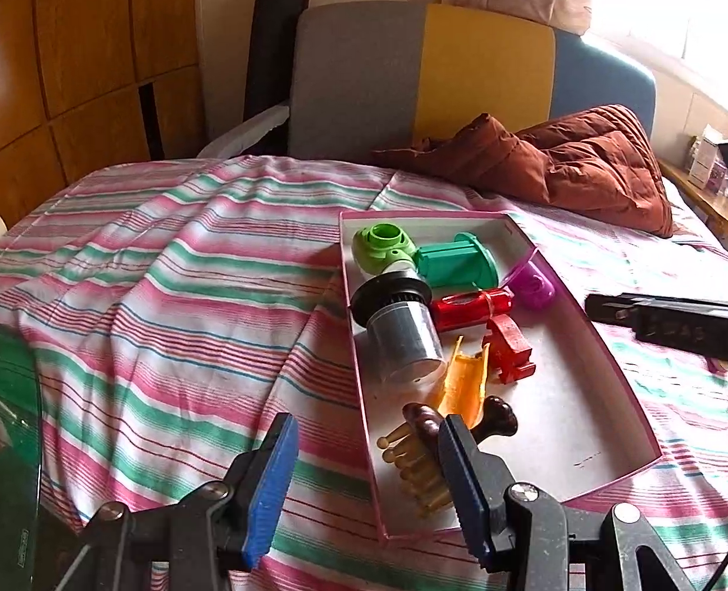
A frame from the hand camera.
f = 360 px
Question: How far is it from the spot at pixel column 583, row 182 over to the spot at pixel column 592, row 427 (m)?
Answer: around 0.394m

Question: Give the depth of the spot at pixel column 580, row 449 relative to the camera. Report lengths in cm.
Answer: around 19.5cm

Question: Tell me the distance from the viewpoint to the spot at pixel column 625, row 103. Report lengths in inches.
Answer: around 29.8in

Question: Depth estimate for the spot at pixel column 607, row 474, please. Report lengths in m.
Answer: around 0.178m

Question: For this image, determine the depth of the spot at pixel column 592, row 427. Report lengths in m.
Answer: around 0.207m

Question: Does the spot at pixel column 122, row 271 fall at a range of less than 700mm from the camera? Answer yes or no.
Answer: yes

